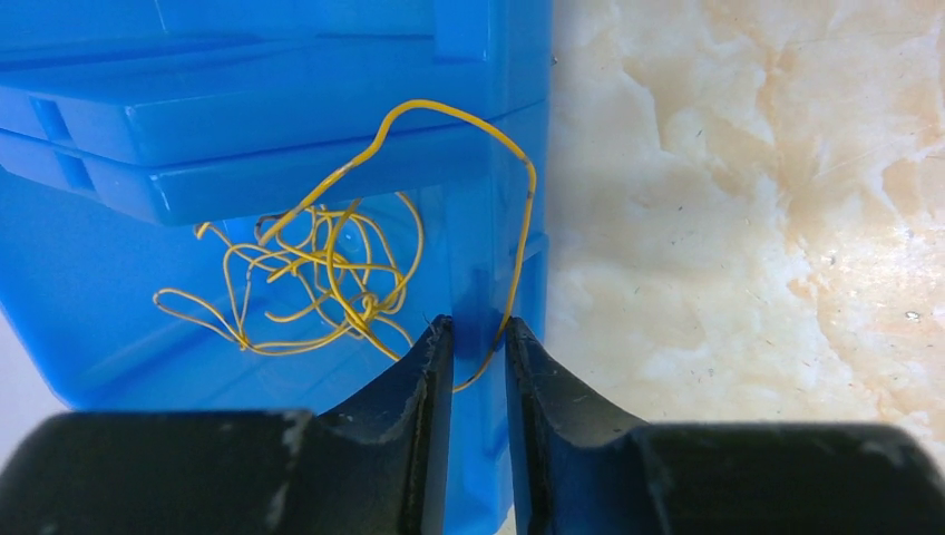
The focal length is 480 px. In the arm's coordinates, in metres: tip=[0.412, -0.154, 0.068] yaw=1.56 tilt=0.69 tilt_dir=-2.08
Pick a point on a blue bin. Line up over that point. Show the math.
Blue bin: pixel (188, 106)
Where the gripper would land: (554, 265)
Gap right in the image ≈ -0.018 m
Gap up in the image ≈ 0.076 m
Image right, in the arm's axes = (cos(yaw), sin(yaw)) = (cos(1.56), sin(1.56)) = (0.011, 1.000)
Image up, in the arm's axes = (-sin(yaw), cos(yaw)) = (-1.000, 0.011)
Move = gap right × image right + gap up × image up = -0.018 × (0.011, 1.000) + 0.076 × (-1.000, 0.011) = (-0.076, -0.017) m
New position = tip + move = (0.412, -0.154) + (-0.076, -0.017) = (0.336, -0.171) m
Distance to move = √((-0.076)² + (-0.017)²) = 0.078 m
Already lined up (within 0.02 m)? 0.078 ≥ 0.02, so no
